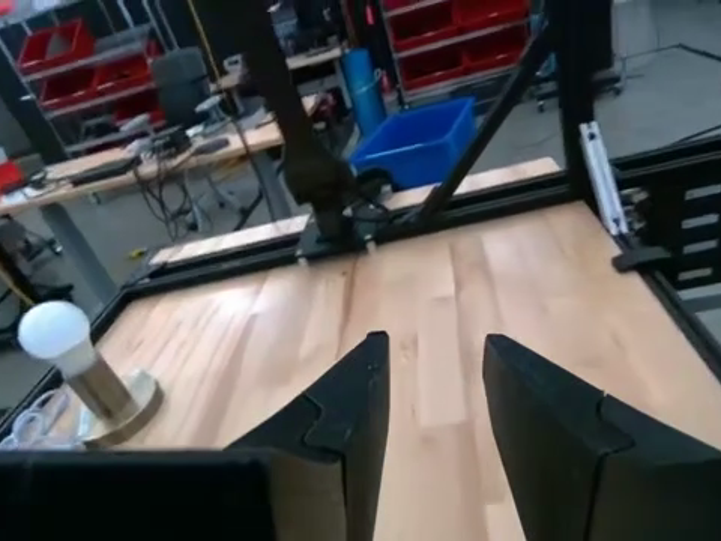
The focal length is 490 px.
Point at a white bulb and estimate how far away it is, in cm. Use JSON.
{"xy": [54, 323], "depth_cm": 46.8}
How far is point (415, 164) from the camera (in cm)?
182.9
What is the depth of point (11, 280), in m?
2.52
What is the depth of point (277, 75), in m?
0.58
